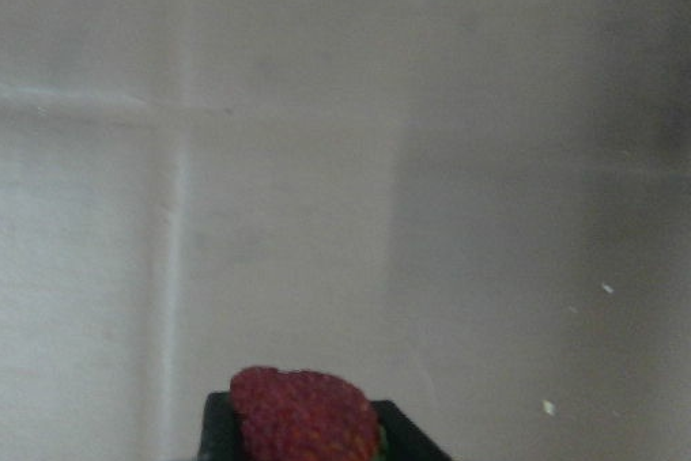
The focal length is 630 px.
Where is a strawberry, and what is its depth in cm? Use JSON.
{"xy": [312, 434], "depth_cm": 12.6}
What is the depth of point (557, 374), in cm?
25.6
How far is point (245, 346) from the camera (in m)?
0.255
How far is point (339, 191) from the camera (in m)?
0.248
